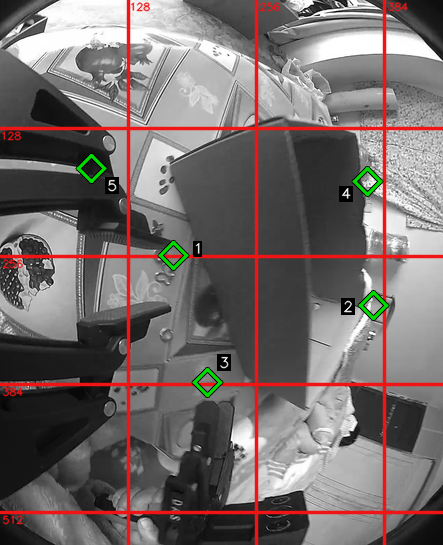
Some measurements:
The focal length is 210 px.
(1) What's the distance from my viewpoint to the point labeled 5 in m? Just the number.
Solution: 0.063
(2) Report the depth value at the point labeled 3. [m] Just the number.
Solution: 0.230
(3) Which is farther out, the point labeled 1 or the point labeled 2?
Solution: point labeled 2
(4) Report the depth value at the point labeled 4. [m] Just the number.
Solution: 1.329
